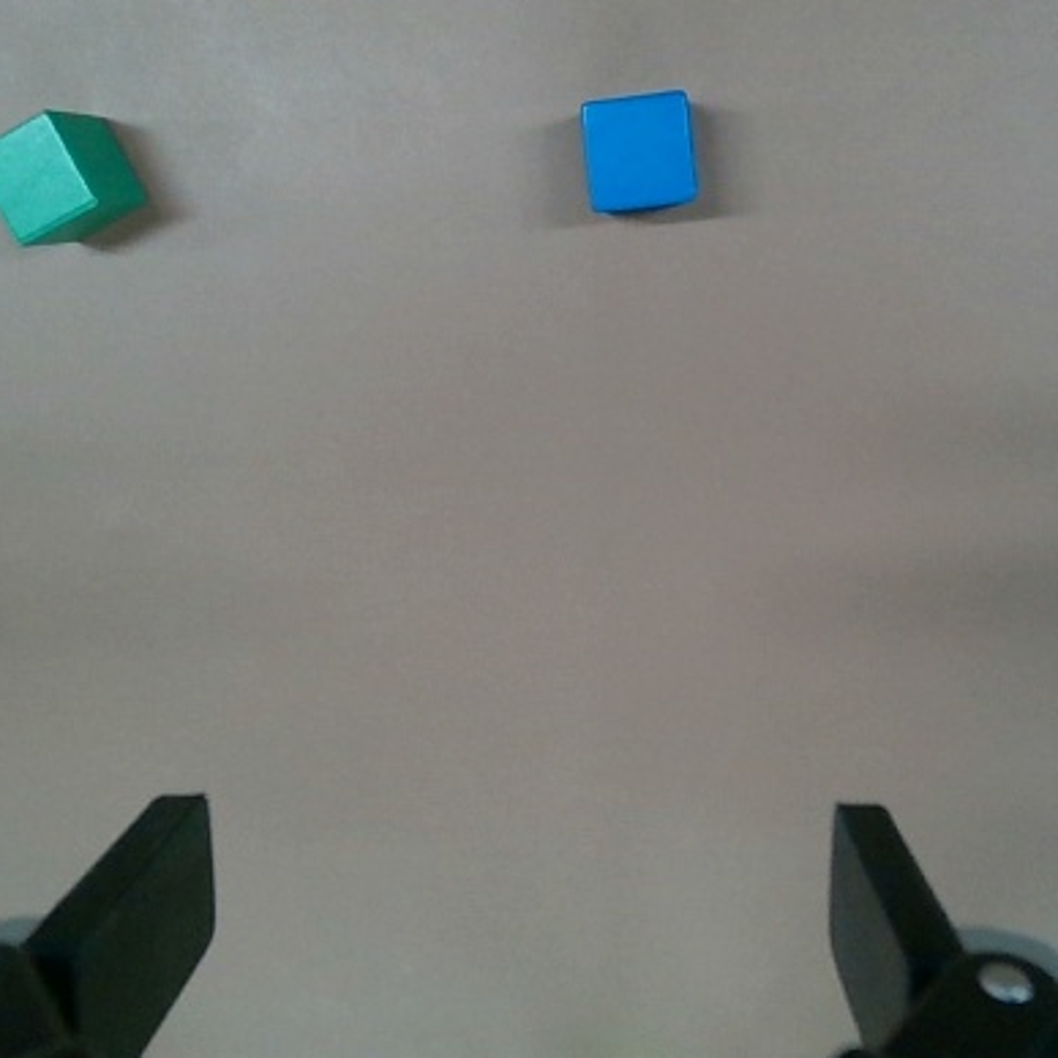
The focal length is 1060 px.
the blue block at 642,132 grasp width (centimetres) ... 5
depth at the blue block at 642,132 (centimetres) ... 48
